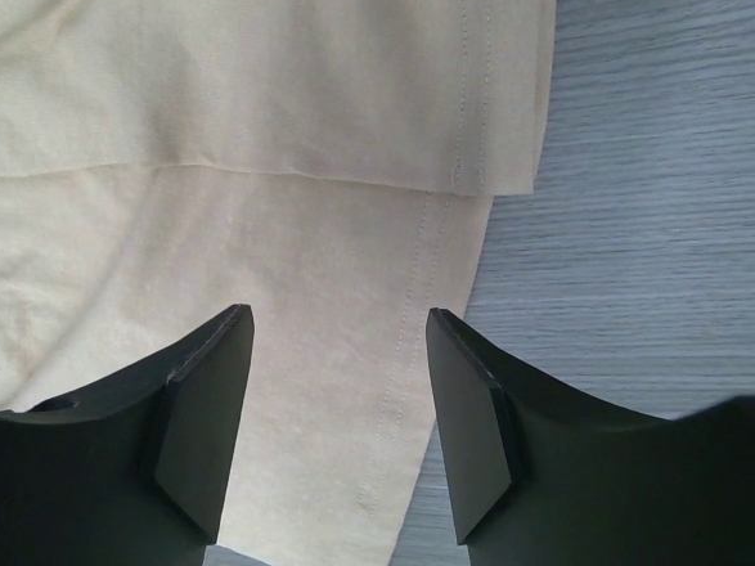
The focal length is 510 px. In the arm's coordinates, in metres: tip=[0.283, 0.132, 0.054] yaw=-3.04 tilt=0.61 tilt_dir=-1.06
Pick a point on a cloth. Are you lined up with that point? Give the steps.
Cloth: pixel (179, 134)
Spot straight below the gripper: (367, 272)
Offset right in the image ≈ -0.072 m
Offset up in the image ≈ 0.048 m
Image right, in the arm's axes = (cos(yaw), sin(yaw)) = (cos(-3.04), sin(-3.04)) = (-0.995, -0.101)
Image up, in the arm's axes = (-sin(yaw), cos(yaw)) = (0.101, -0.995)
Move = offset right × image right + offset up × image up = -0.072 × (-0.995, -0.101) + 0.048 × (0.101, -0.995) = (0.076, -0.040) m
New position = tip + move = (0.283, 0.132) + (0.076, -0.040) = (0.359, 0.092) m
Distance to move = √(0.076² + (-0.040)²) = 0.086 m
Lined up (within 0.02 m)? 0.086 ≥ 0.02, so no
